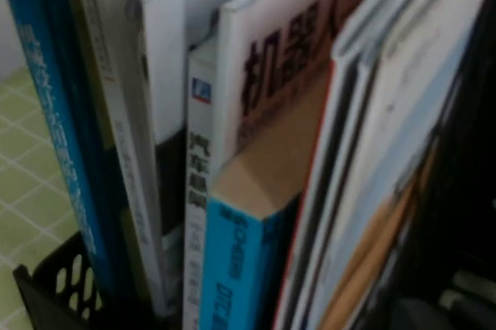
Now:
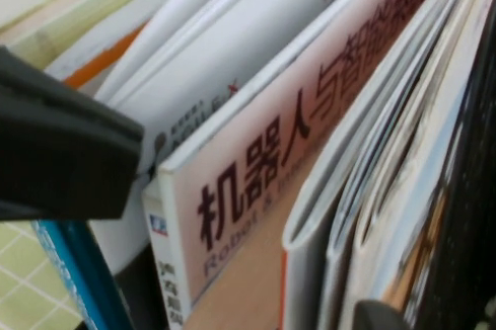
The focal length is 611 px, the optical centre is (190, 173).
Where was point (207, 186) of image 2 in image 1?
[256, 43]
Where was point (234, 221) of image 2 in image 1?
[268, 96]
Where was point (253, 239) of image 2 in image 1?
[276, 121]
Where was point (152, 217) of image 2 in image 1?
[195, 80]
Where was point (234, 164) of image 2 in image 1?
[279, 32]
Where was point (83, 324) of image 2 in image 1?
[79, 234]
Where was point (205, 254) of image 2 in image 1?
[241, 118]
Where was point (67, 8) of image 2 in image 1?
out of view
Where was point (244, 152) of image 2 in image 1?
[288, 23]
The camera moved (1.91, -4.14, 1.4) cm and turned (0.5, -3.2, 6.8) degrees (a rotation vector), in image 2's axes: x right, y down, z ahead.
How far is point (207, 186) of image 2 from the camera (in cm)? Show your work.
Match in image 1: (256, 43)
Lens distortion: small
With the camera's turn undone = (256, 43) rotated by (-0.5, 3.2, -6.8) degrees = (275, 39)
Shift in y = 39 - 186 = -147 px
Pixels from centre = 39 - 173 = -134 px
Depth = (focal length * move down - pixels from centre * move ahead) / shift = (611 * (-4.14) - (-134) * 1.4) / (-147) = (-2529.54 - (-187.6)) / (-147) = -2341.94 / (-147) = 15.9 cm
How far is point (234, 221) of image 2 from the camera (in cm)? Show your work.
Match in image 1: (268, 96)
Lens distortion: small
With the camera's turn undone = (268, 96) rotated by (-0.5, 3.2, -6.8) degrees = (293, 90)
Shift in y = 90 - 221 = -131 px
Pixels from centre = 90 - 173 = -83 px
Depth = (focal length * move down - pixels from centre * move ahead) / shift = (611 * (-4.14) - (-83) * 1.4) / (-131) = (-2529.54 - (-116.2)) / (-131) = -2413.34 / (-131) = 18.4 cm
